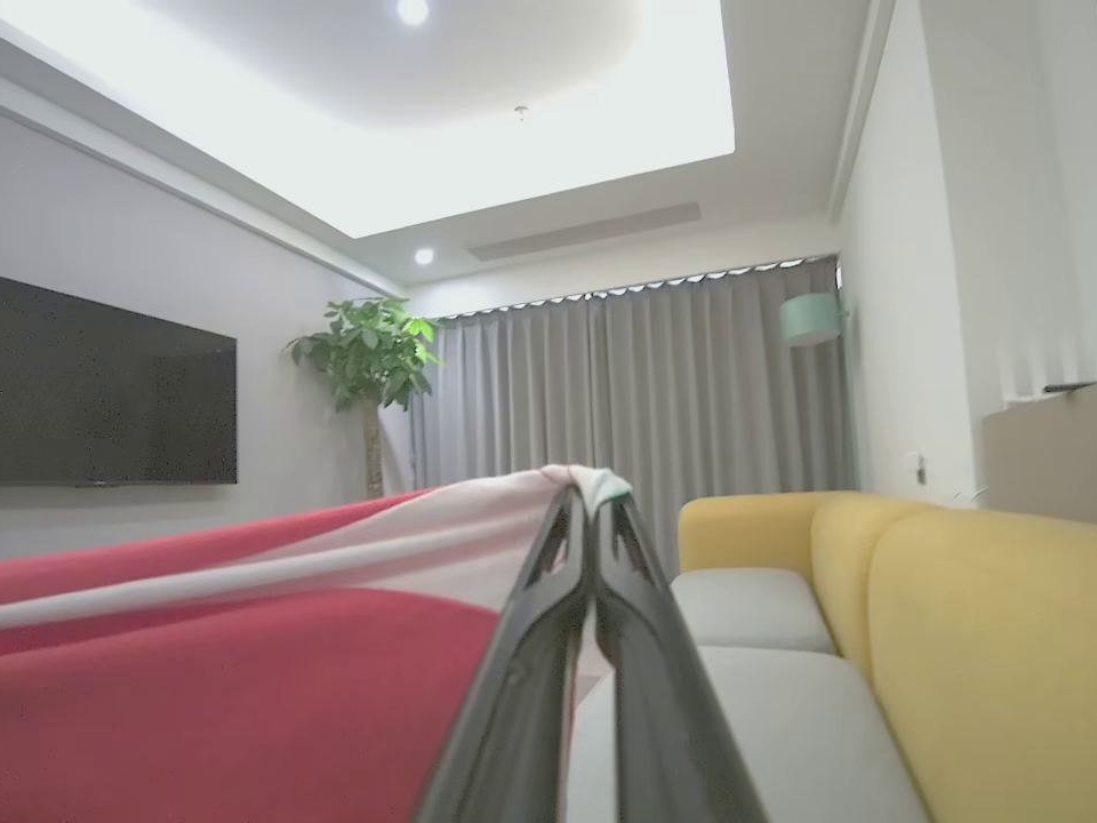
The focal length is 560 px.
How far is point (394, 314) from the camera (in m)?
3.299
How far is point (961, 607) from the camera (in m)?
0.677
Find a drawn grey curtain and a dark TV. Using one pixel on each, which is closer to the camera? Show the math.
Drawn grey curtain: at (657, 389), depth ≈ 361.3 cm
Dark TV: at (63, 376), depth ≈ 197.6 cm
Depths: 197.6 < 361.3
Answer: dark TV
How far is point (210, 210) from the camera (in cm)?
268.0
